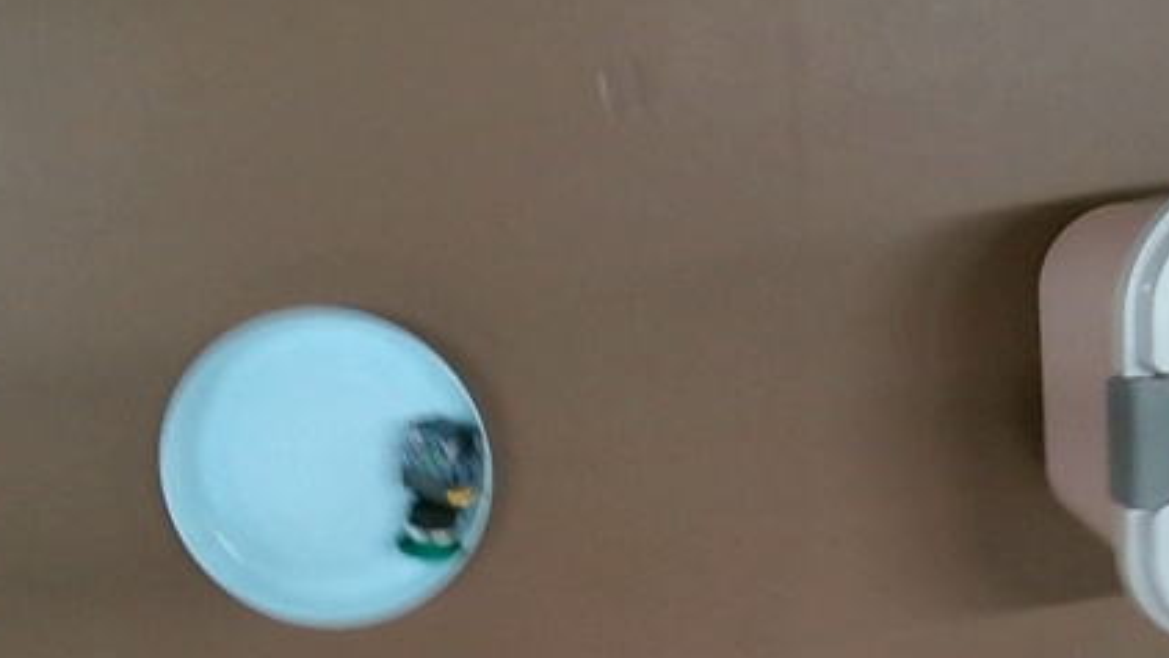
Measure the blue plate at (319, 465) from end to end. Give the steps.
Real size ≈ 18.7 cm
Opposite edges: (158, 468), (490, 468)
Size in the image = 490 - 158 = 332 px
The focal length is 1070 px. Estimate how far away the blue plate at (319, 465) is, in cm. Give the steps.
Distance = focal length · real size / size in the image = 1070 · 18.7 / 332 = 60.3 cm
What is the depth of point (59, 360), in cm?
60.1
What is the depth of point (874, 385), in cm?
64.5
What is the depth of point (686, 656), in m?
0.679
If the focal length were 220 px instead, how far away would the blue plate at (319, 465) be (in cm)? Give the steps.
Distance = focal length · real size / size in the image = 220 · 18.7 / 332 = 12.4 cm
